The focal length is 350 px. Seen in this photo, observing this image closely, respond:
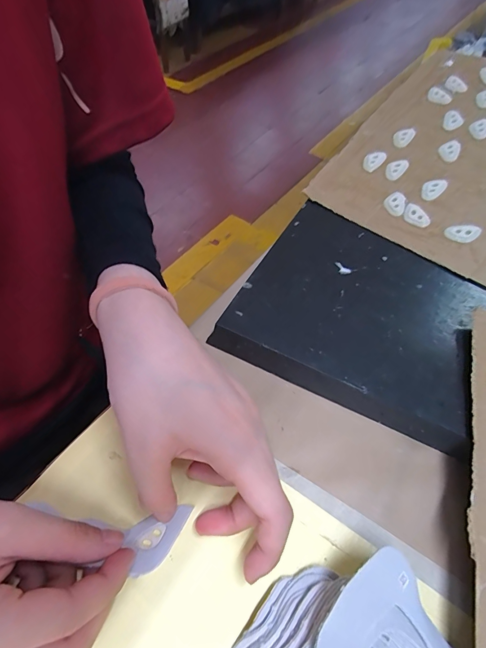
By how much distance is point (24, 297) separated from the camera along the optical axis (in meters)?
0.240

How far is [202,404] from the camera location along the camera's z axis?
169 mm

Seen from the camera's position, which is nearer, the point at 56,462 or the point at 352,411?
the point at 56,462

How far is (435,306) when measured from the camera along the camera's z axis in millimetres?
270

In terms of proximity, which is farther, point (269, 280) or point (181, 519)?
point (269, 280)

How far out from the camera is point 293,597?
0.547ft

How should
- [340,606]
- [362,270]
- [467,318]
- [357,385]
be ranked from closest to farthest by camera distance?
[340,606], [357,385], [467,318], [362,270]

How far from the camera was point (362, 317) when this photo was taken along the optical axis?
10.31 inches

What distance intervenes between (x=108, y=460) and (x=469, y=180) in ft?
1.199

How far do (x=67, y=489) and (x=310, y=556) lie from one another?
148 millimetres

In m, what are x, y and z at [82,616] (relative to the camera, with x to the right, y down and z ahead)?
(-0.070, 0.127, 0.138)

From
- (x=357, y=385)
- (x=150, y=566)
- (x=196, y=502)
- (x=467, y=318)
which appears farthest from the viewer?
(x=467, y=318)

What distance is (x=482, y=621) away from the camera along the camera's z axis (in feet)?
0.505

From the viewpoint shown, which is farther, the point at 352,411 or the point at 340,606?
the point at 352,411

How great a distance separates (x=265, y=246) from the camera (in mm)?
1448

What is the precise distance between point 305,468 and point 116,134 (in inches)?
11.16

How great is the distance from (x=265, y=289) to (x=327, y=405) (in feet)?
0.319

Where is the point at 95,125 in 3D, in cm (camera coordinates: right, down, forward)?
(-11.1, -14.8, 27.2)

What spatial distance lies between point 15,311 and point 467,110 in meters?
0.438

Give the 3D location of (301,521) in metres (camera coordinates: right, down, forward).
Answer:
(0.034, 0.116, 0.198)

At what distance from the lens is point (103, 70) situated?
248 millimetres

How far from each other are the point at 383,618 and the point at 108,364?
17.6 centimetres

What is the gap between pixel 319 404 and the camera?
0.804 ft
